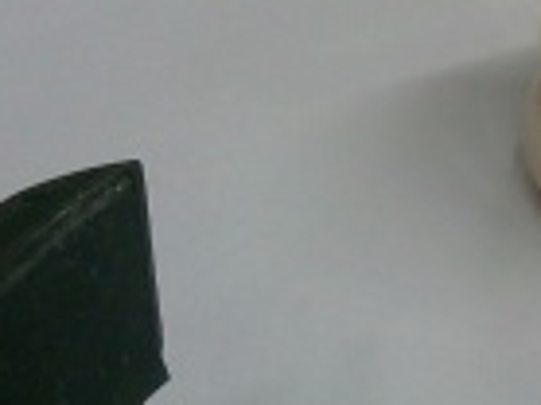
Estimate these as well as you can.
[request] Please report the distance between the lens and the spot at pixel (95,266).
[reply] ~8.3 cm
[request] Please report the distance between the lens and the spot at pixel (219,181).
[reply] ~25.1 cm
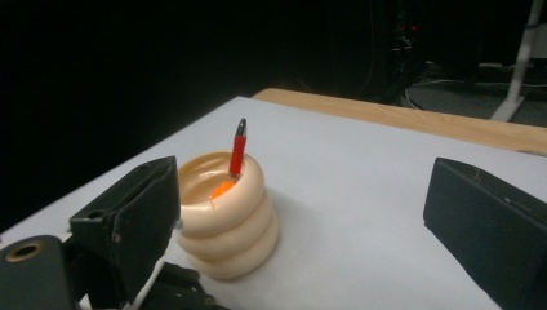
[request] Please report the distance between the lens and the spot at pixel (351,168).
[reply] ~37.6 cm
[request] Please report the distance between the lens and the spot at pixel (283,34).
[reply] ~158.6 cm
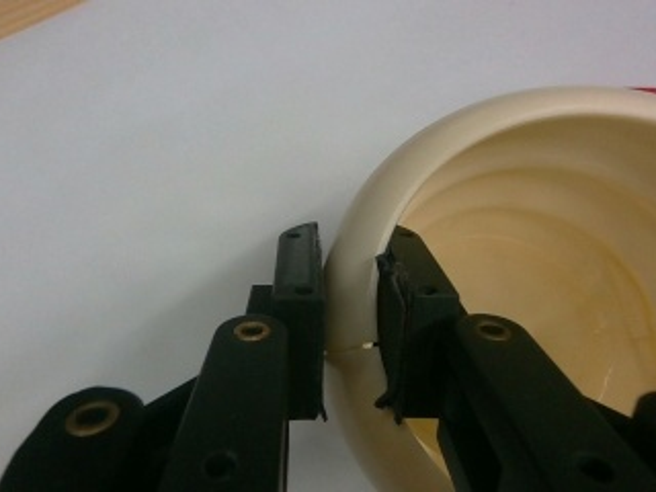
[request] Please report the distance between the lens and the spot at pixel (66,255).
[reply] ~19.6 cm
[request] Please report the distance between the lens and the spot at pixel (165,89).
[reply] ~23.6 cm
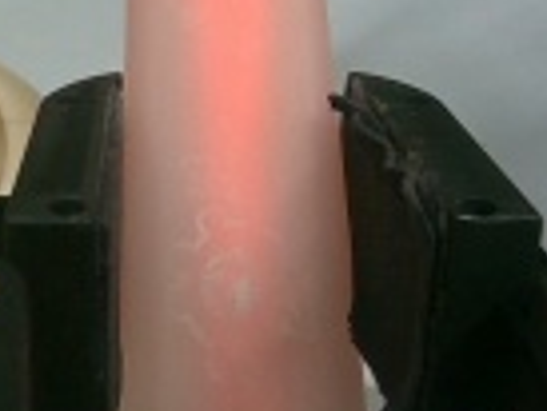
[request] Please report the distance between the lens and the spot at pixel (189,353).
[reply] ~8.4 cm
[request] Please report the distance between the lens and the spot at pixel (313,1).
[reply] ~9.7 cm
